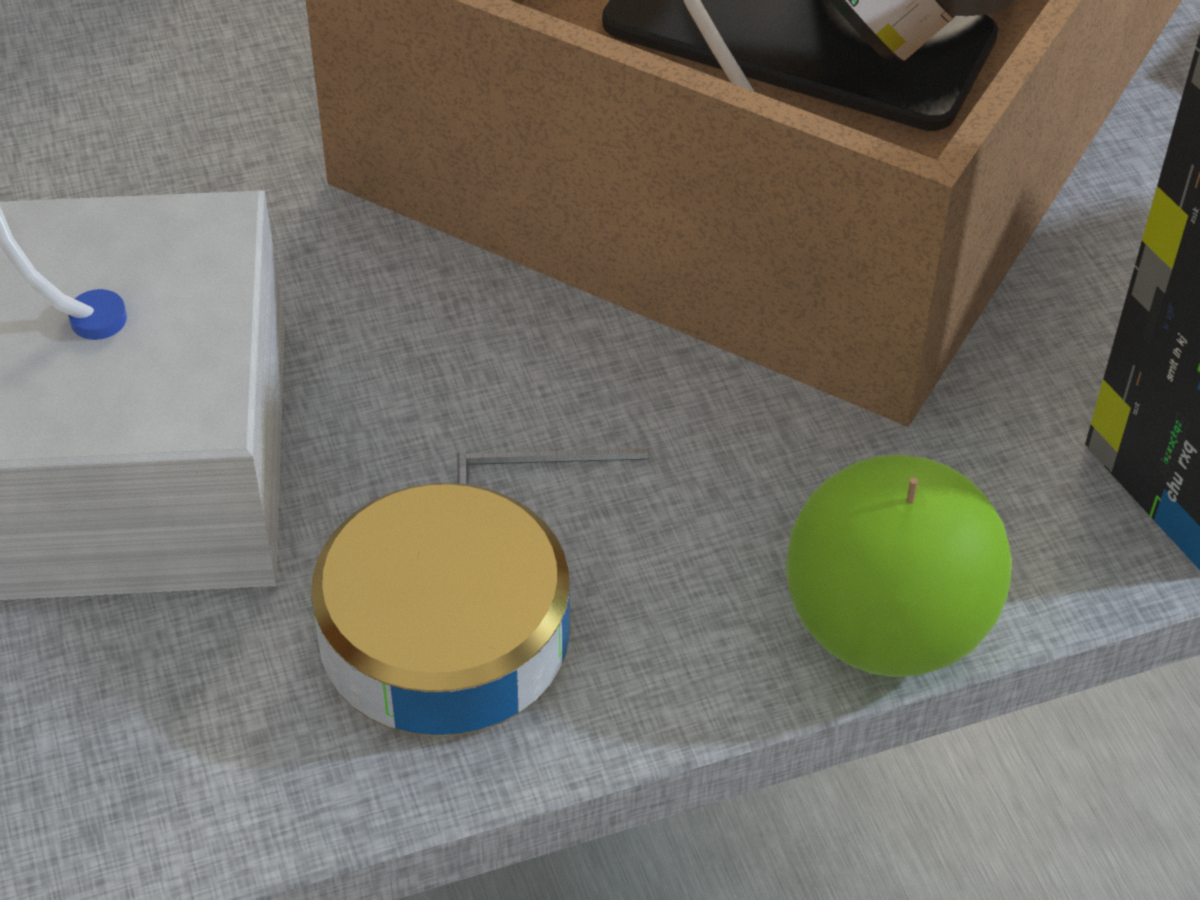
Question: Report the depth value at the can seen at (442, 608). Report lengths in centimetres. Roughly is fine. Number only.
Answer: 70

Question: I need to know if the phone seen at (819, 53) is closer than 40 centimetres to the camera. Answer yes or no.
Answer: No.

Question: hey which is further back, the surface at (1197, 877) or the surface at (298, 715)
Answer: surface at (1197, 877)

